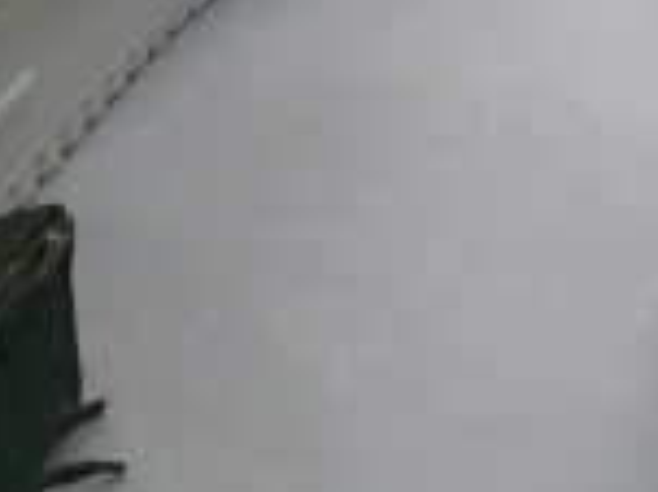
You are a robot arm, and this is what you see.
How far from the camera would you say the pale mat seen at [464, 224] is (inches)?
4.7 inches, roughly.
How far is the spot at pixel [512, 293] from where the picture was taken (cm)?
Close to 11.4 centimeters.
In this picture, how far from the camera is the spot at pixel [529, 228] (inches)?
Somewhere near 4.7 inches.
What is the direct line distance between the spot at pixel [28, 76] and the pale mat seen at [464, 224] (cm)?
~5.6 centimeters
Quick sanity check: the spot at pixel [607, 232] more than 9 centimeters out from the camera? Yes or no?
yes
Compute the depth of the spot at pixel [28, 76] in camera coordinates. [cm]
Looks like 11.1 centimeters.
